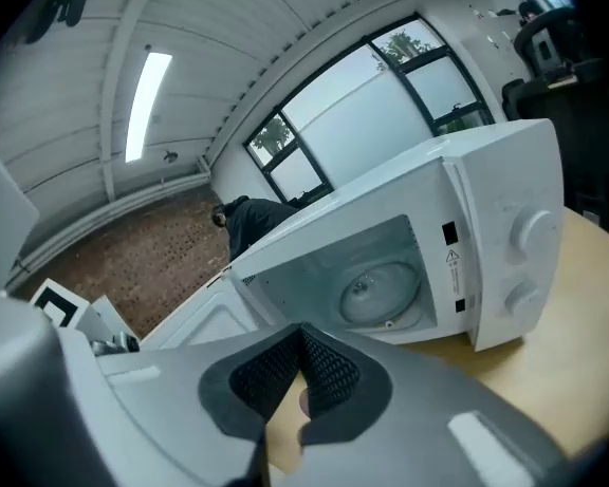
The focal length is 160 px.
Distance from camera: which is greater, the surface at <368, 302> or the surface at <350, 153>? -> The surface at <350, 153>.
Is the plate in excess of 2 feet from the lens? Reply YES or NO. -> NO.
